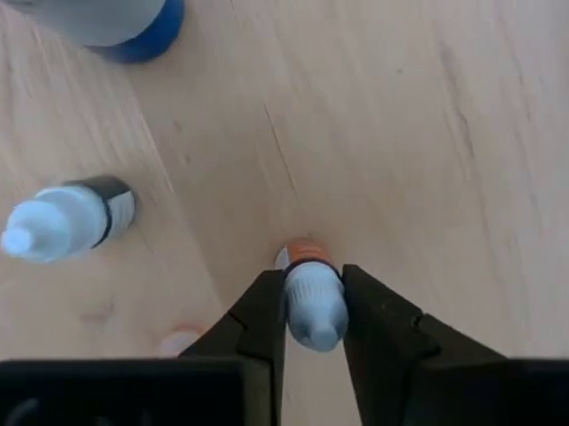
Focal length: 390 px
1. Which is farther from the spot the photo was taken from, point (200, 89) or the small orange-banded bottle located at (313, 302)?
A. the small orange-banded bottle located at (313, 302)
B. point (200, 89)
B
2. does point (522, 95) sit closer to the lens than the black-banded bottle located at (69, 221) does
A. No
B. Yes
A
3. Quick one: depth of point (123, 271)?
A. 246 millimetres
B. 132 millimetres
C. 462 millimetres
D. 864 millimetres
B
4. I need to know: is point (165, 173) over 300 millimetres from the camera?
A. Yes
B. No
B
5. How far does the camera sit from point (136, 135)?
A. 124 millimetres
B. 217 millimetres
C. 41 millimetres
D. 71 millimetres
A
